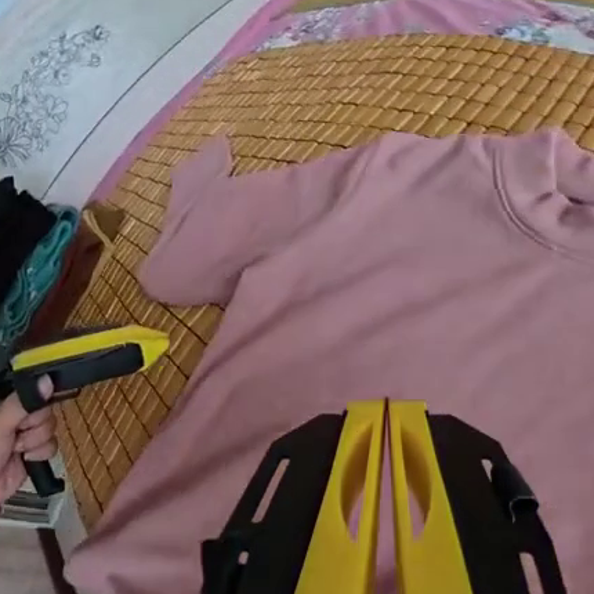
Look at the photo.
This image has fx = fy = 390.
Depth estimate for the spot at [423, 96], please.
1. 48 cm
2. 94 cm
1
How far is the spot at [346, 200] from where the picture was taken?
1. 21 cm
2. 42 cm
2
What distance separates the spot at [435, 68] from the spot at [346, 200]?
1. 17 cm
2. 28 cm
2
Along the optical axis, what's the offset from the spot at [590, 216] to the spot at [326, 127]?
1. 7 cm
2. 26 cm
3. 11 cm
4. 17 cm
2
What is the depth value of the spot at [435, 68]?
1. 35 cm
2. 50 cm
2
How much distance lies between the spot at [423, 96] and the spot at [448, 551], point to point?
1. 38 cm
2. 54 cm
2
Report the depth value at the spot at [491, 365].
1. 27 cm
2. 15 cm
1
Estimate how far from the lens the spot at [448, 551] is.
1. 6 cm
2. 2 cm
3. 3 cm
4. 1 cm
1
